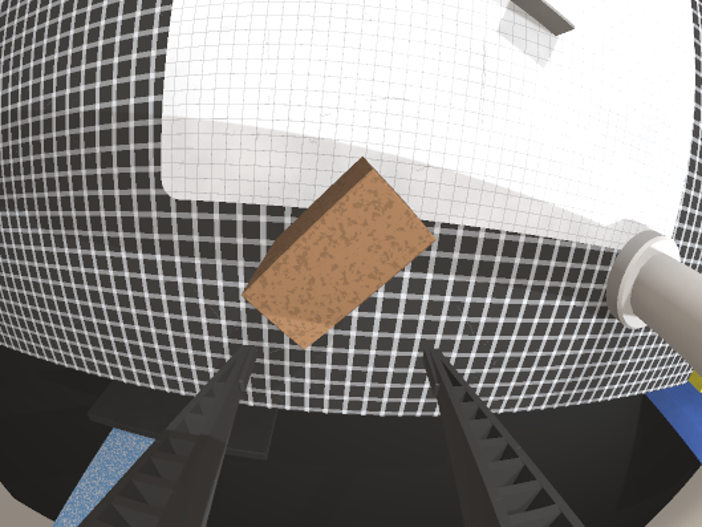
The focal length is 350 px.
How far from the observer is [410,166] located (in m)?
0.217

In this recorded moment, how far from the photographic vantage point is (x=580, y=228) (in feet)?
0.763

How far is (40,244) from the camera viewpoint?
229 millimetres

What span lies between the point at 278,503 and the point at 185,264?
2173 millimetres

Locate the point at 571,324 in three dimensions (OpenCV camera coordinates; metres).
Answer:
(0.194, 0.053, 0.263)

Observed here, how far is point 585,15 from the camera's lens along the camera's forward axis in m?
0.173

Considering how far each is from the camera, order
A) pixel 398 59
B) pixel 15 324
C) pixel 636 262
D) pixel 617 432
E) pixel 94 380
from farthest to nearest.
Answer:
pixel 617 432, pixel 94 380, pixel 15 324, pixel 636 262, pixel 398 59

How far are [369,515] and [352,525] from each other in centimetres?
17.8

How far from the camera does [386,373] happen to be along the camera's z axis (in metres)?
0.275

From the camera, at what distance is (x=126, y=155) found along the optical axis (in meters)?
0.208

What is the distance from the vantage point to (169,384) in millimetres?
281

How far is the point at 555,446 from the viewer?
1.657 meters

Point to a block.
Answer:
[548,1]

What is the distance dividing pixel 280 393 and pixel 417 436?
1.510 m

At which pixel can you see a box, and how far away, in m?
[336,255], 0.147 m

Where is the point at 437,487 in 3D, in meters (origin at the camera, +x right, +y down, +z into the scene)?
(0.525, 1.316, 1.734)

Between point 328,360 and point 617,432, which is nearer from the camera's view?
point 328,360

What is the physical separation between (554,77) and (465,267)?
0.153m

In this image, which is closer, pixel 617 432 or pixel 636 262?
pixel 636 262
